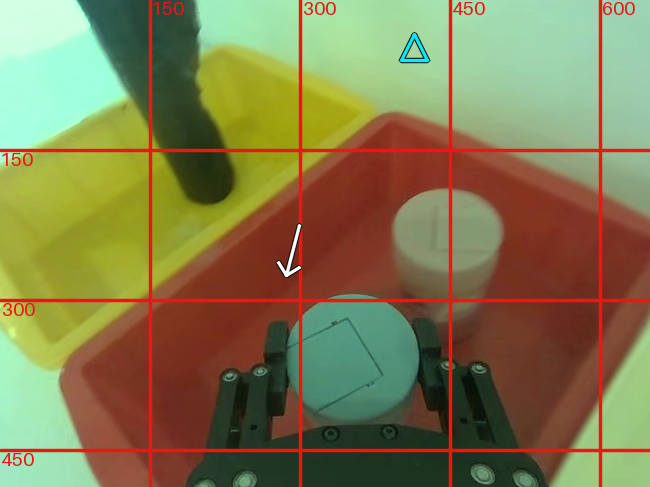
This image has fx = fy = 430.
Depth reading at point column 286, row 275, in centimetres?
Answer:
29.0
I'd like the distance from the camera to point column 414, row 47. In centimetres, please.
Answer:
33.5
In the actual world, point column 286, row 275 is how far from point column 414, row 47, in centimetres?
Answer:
20.6
